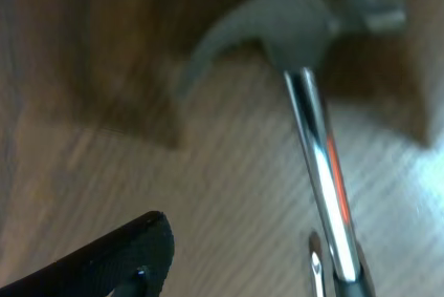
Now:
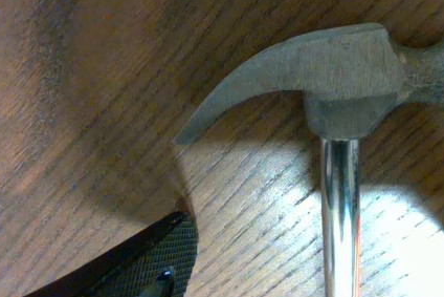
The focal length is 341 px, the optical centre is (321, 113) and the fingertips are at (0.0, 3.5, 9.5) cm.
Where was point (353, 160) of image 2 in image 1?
[312, 90]
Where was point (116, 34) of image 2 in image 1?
[119, 28]
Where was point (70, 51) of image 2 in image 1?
[89, 48]
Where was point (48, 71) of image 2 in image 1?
[76, 68]
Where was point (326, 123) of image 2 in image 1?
[280, 60]
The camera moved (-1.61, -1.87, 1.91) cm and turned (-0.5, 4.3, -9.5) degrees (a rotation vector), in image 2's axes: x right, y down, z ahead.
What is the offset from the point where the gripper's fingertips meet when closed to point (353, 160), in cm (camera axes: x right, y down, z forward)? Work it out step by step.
Same point in image 1: (312, 90)
Lens distortion: small
Corrected for the turn = (312, 90) rotated by (0.5, -4.3, 9.5) degrees = (291, 84)
Shift in y = 84 - 160 = -76 px
Pixels from centre = 84 - 113 = -29 px
Depth = (focal length × move down - pixels from centre × move ahead) / shift = (341 × (-1.87) - (-29) × 1.91) / (-76) = (-637.67 - (-55.39)) / (-76) = -582.28 / (-76) = 7.7 cm
Right of the camera = (x - centre x) × depth / focal length = (353 - 321) × 7.7 / 341 = 0.7 cm
Down from the camera = (y - centre y) × depth / focal length = (160 - 113) × 7.7 / 341 = 1.1 cm
From the fingertips = (right, down, depth) - fingertips = (0.7, 1.1, 7.7) - (0.0, 3.5, 9.5) = (0.7, -2.4, -1.8) cm
Is that point where the fingertips would close? no
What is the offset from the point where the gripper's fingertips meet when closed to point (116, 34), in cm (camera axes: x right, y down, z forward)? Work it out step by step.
Same point in image 1: (119, 28)
Lens distortion: small
Corrected for the turn = (119, 28) rotated by (0.5, -4.3, 9.5) degrees = (101, -15)
Shift in y = -15 - 34 = -49 px
Pixels from centre = -15 - 113 = -128 px
Depth = (focal length × move down - pixels from centre × move ahead) / shift = (341 × (-1.87) - (-128) × 1.91) / (-49) = (-637.67 - (-244.48)) / (-49) = -393.19 / (-49) = 8.0 cm
Right of the camera = (x - centre x) × depth / focal length = (116 - 321) × 8.0 / 341 = -4.8 cm
Down from the camera = (y - centre y) × depth / focal length = (34 - 113) × 8.0 / 341 = -1.9 cm
From the fingertips = (right, down, depth) - fingertips = (-4.8, -1.9, 8.0) - (0.0, 3.5, 9.5) = (-4.8, -5.4, -1.5) cm
Is that point where the fingertips would close? no
